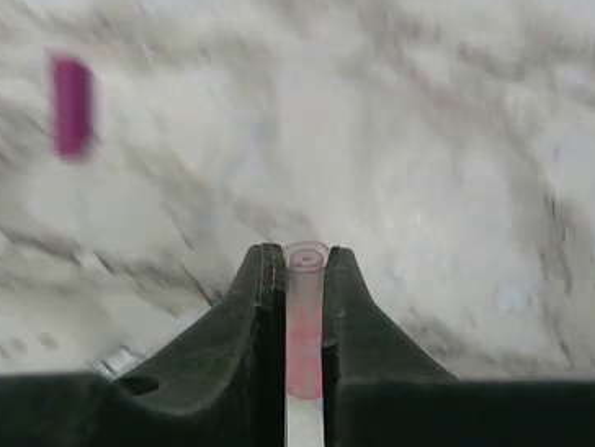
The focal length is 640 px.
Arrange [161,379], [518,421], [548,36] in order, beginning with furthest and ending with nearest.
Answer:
[548,36] > [161,379] > [518,421]

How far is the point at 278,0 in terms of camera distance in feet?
0.89

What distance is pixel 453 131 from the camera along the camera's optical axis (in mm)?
273

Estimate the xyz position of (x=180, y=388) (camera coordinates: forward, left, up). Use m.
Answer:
(0.073, 0.013, -0.018)

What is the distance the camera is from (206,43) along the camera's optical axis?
0.27 metres

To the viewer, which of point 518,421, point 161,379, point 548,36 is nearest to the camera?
point 518,421

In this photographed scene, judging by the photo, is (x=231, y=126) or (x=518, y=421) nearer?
(x=518, y=421)

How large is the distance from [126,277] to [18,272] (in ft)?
0.15

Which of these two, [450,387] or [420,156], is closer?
[450,387]

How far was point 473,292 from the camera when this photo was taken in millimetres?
274

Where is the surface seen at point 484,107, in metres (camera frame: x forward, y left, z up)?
(0.272, -0.082, 0.050)

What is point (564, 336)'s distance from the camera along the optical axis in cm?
27.4

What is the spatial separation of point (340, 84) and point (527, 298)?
122 mm

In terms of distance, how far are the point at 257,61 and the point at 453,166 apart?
96 mm

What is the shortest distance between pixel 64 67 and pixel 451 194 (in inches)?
6.71

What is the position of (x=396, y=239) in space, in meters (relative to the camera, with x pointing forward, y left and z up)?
(0.274, -0.042, -0.007)

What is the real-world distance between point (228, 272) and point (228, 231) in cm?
1.7

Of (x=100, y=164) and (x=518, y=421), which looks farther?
(x=100, y=164)

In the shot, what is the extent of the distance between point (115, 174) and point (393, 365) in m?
0.22

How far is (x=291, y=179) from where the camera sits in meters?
0.27

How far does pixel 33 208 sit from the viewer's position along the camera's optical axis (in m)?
0.27

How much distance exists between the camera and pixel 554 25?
10.70 inches

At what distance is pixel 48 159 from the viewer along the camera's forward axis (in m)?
0.27
